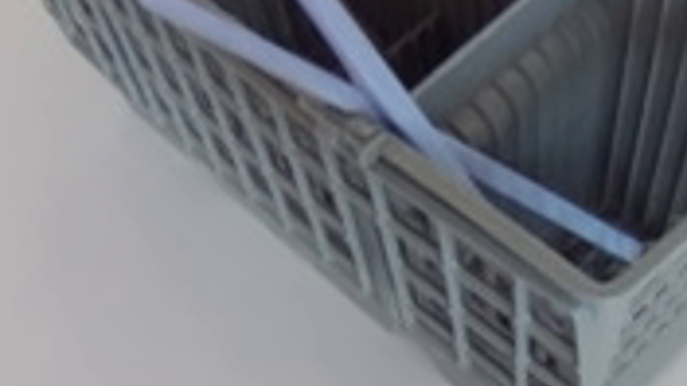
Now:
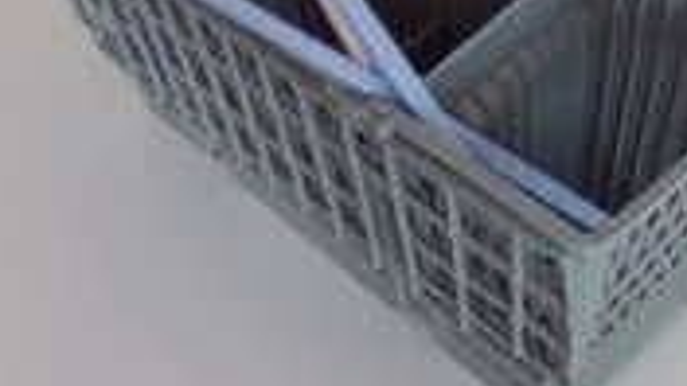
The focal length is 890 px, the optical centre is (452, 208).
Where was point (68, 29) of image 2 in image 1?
[49, 18]
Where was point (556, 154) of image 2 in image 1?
[565, 168]
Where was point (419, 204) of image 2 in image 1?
[410, 234]
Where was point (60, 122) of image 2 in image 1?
[39, 119]
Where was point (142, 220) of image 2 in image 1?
[123, 226]
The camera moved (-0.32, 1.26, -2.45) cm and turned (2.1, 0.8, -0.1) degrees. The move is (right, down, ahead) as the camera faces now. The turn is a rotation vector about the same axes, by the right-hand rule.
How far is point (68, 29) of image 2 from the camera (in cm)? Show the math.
Same point in image 1: (49, 18)
Lens distortion: too large to triangulate
Depth ~ 37.5 cm
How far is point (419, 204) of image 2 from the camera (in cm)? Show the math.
Same point in image 1: (410, 234)
Lens distortion: small
Without the rotation = (410, 234) rotated by (-2.1, -0.8, 0.1) degrees = (397, 267)
Disparity in y = 267 - 204 = 63 px
Pixels from centre = 267 - 208 = 59 px
Depth = (focal length * move down - pixels from centre * move ahead) / disparity = (890 * 1.26 - 59 * (-2.45)) / 63 = (1121.4 - (-144.55)) / 63 = 1265.95 / 63 = 20.1 cm
